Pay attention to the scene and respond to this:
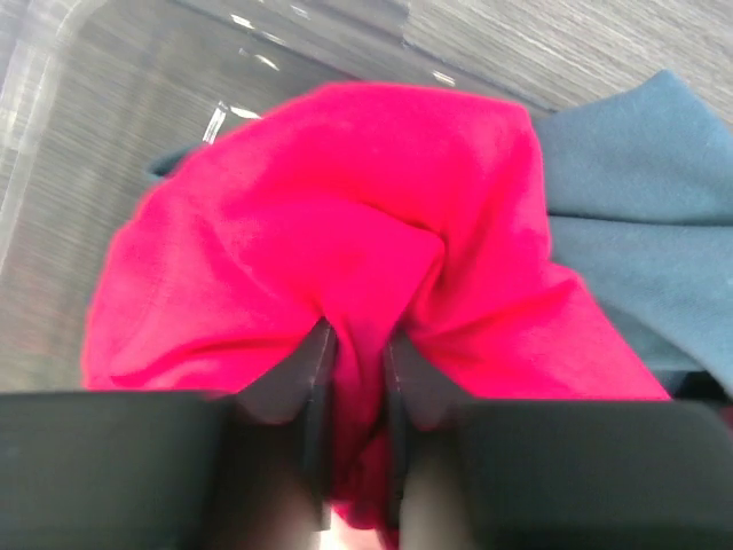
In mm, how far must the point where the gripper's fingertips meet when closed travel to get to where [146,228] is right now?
81

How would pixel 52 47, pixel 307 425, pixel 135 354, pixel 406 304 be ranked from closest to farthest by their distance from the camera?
pixel 307 425, pixel 406 304, pixel 135 354, pixel 52 47

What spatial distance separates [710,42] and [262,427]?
0.298 metres

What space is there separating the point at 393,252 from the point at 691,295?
95 millimetres

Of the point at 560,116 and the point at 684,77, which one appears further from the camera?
the point at 684,77

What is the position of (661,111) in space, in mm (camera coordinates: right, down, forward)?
(86, -48, 130)

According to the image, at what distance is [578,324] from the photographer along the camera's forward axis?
12.1cm

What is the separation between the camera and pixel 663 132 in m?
0.131

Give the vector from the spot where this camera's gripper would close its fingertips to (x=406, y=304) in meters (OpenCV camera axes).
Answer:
(0.013, -0.010, -0.026)

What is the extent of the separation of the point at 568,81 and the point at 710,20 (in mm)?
77

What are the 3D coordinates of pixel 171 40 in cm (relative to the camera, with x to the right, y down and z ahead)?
(-10.3, -12.2, 23.1)

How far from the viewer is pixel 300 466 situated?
56 millimetres

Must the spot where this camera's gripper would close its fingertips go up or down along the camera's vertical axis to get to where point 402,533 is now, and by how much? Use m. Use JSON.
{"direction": "down", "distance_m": 0.029}

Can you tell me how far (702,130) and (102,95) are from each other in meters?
0.267

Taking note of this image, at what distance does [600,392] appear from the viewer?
116mm

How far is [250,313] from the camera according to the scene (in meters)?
0.135

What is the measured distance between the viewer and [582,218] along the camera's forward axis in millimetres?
144

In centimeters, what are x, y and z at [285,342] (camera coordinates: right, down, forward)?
(-2.4, 2.0, 13.3)

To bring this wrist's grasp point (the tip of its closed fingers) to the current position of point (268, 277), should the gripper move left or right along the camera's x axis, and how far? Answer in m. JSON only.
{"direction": "left", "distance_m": 0.027}

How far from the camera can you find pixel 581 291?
0.125 meters

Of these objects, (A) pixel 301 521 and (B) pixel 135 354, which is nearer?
(A) pixel 301 521

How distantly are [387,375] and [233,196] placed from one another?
0.078 meters

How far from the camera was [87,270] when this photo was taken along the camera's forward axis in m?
0.251

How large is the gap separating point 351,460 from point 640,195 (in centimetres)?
11.6

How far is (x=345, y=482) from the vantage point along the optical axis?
0.111m

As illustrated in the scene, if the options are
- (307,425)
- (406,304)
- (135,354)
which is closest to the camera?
(307,425)
